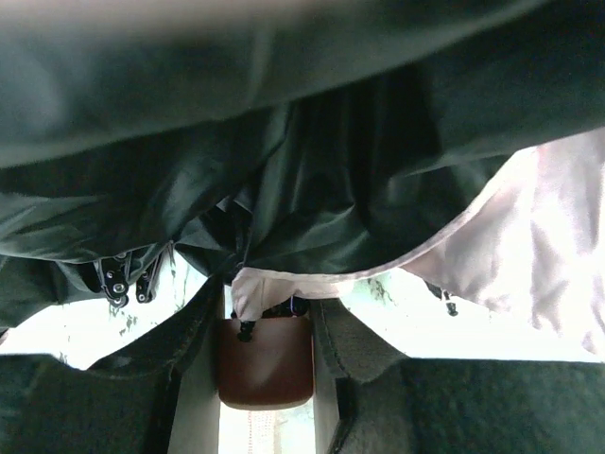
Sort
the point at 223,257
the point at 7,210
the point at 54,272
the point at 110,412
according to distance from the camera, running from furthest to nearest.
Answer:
1. the point at 54,272
2. the point at 223,257
3. the point at 7,210
4. the point at 110,412

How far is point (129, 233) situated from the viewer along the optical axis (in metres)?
0.117

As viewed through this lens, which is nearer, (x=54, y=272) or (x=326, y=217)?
(x=326, y=217)

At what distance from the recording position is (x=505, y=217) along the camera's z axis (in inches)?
5.93

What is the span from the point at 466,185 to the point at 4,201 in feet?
0.408

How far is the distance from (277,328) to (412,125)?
6.0 cm

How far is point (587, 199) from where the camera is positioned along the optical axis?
0.502 ft

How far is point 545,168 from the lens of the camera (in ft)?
0.497

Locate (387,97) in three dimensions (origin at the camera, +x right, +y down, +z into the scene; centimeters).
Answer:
(2.1, -3.3, 10.5)

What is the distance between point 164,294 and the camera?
159 mm

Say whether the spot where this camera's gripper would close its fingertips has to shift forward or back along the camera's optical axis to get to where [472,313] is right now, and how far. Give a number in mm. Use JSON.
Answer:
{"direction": "forward", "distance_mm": 19}

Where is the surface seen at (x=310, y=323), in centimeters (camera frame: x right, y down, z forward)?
(0.2, 2.4, 10.0)

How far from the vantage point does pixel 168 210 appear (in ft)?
0.377

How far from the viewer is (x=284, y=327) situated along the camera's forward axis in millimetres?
99

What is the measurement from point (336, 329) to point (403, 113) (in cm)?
5.6

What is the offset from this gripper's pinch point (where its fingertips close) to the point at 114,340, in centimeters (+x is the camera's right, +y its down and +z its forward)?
(-6.1, 2.4, 0.8)

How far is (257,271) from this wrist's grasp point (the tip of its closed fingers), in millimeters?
40

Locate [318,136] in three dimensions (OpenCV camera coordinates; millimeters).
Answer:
(4, -24, 111)

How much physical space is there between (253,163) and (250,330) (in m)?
0.044

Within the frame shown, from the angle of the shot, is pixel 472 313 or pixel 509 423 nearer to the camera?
pixel 509 423

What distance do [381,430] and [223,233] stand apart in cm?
9.7

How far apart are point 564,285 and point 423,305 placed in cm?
5.3

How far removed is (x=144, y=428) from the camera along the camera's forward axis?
0.030m

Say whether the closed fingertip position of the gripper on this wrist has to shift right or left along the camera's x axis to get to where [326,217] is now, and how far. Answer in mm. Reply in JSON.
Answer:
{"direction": "right", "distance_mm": 18}

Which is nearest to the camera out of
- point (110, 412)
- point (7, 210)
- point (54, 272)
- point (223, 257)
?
point (110, 412)

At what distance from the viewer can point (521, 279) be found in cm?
15.8

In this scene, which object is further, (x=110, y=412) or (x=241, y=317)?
(x=241, y=317)
